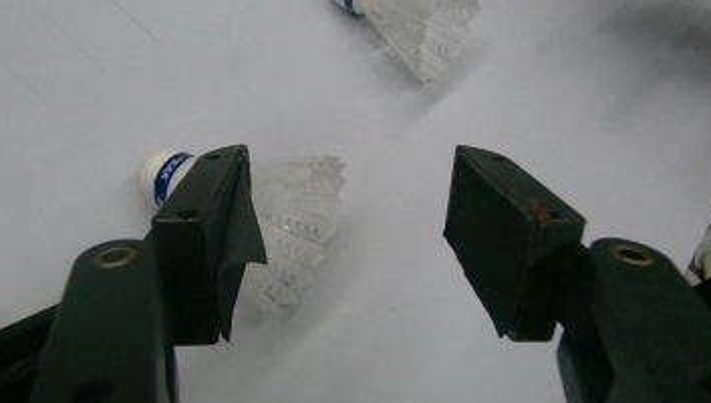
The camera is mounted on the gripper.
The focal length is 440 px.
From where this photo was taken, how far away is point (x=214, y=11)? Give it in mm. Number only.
235
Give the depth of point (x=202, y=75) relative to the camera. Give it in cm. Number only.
21.6
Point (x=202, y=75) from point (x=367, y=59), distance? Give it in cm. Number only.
9.0
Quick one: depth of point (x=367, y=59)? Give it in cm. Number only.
24.5
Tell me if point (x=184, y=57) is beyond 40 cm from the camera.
No.
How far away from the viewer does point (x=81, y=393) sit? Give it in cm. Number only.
5.0
